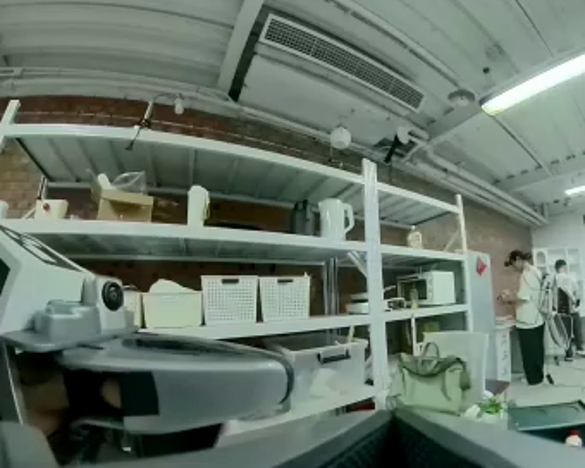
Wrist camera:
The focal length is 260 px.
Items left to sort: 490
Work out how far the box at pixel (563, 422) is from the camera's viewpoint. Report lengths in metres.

0.30

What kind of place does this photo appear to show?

It is an indoor room with a brick wall and an exposed metal ceiling.

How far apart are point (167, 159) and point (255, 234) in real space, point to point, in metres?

0.64

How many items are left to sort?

There are 490 items left to sort.

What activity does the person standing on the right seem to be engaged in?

Handling something while standing

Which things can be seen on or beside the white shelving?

Baskets, jugs, a cardboard box, a green bag

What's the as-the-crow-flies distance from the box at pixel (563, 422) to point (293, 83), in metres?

2.20

